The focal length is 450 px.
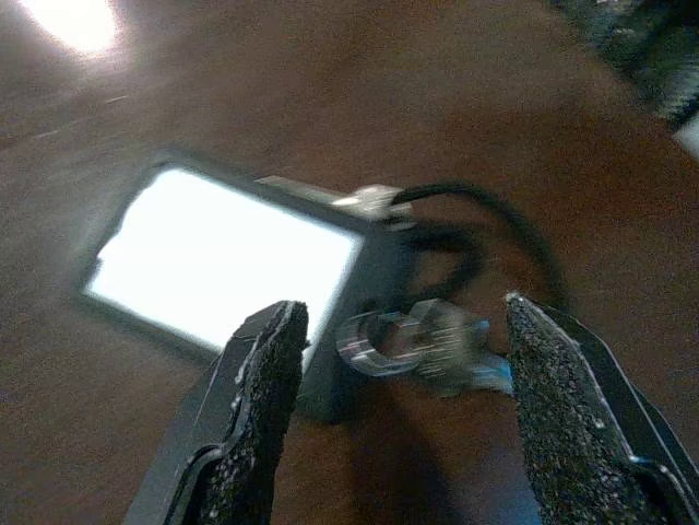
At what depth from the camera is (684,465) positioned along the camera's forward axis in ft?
0.198

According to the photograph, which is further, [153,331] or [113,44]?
[113,44]

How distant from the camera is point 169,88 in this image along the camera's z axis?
6.75 inches

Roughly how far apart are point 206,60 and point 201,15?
0.080 feet

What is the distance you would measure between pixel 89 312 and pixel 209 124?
8.0 centimetres

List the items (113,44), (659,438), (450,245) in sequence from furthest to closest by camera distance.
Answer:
(113,44)
(450,245)
(659,438)

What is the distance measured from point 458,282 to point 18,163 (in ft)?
0.552

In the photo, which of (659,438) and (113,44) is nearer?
(659,438)

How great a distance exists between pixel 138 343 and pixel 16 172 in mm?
85

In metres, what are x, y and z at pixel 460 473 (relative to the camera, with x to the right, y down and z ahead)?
(0.032, 0.062, 0.128)

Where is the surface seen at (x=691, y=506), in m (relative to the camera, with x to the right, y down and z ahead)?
(0.044, 0.032, 0.057)

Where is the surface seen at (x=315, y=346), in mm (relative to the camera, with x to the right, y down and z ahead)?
(-12, 26, 136)

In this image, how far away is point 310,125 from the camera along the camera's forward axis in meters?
0.165

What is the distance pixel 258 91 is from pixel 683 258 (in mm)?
161

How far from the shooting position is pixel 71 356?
0.459 ft

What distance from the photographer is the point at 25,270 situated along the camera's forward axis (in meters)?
0.149

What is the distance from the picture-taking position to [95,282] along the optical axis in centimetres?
14.6

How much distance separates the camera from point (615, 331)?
13.6 centimetres

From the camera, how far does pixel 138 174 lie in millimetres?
159

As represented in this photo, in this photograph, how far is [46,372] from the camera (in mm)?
139

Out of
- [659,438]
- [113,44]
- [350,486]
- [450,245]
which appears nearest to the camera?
[659,438]

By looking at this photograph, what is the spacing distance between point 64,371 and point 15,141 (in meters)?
0.093

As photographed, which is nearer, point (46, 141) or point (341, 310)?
point (341, 310)
